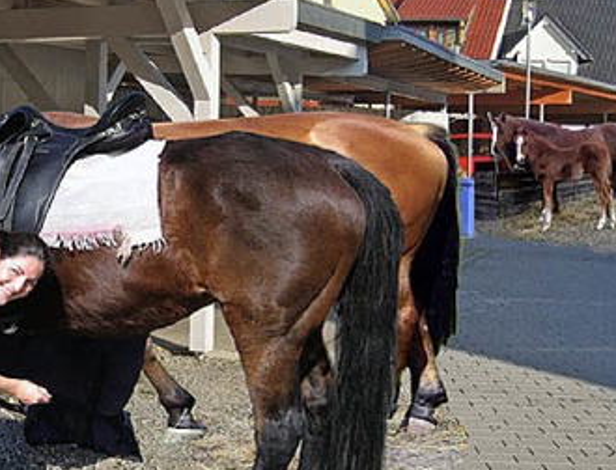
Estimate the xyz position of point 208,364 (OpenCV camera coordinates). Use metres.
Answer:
(-0.71, 0.93, 8.26)

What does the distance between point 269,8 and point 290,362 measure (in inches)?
168

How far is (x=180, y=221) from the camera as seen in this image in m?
4.26

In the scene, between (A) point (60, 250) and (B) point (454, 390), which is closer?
(A) point (60, 250)

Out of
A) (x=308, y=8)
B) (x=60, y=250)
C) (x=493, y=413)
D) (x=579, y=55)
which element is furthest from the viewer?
(x=579, y=55)

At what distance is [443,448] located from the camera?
6.24m

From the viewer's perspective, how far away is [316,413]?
490cm

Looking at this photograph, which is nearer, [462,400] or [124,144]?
[124,144]

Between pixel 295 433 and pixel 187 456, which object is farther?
pixel 187 456

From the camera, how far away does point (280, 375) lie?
4333 mm

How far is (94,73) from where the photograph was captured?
962 centimetres

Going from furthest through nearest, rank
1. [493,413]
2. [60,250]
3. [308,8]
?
[308,8] > [493,413] > [60,250]

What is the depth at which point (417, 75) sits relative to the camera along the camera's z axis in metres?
17.5

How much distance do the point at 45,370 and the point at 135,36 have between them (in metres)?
3.43

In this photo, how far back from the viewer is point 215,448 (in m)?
6.00

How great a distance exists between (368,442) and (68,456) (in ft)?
6.54

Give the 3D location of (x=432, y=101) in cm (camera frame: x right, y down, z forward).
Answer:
(238, -256, 2226)

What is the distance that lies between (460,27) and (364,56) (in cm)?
3436

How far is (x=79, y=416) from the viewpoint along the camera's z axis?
5.67 meters

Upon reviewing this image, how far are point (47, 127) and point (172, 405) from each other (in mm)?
2137

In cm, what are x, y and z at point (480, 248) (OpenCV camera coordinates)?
(268, 22, 1803)

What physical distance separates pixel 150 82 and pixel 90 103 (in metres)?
1.49

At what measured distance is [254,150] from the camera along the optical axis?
14.5ft
